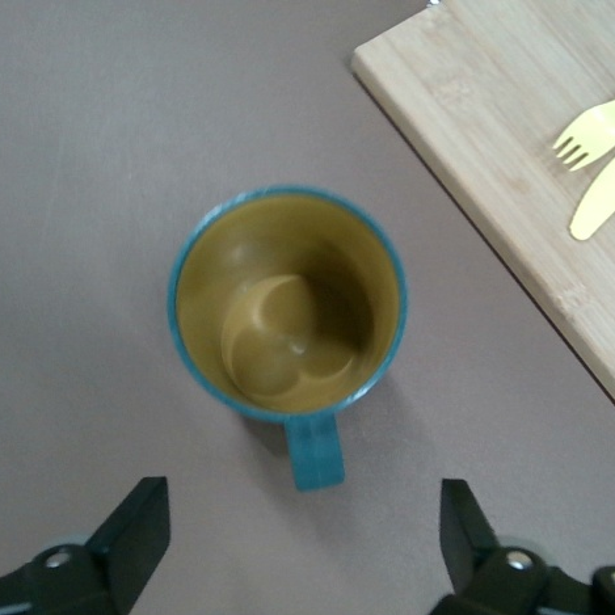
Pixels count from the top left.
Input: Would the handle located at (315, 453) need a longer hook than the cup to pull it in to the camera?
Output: No
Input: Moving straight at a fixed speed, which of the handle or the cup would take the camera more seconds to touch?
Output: The cup
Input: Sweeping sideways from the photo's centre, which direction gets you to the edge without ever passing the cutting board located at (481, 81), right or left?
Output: Left
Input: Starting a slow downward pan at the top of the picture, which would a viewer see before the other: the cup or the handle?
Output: The cup
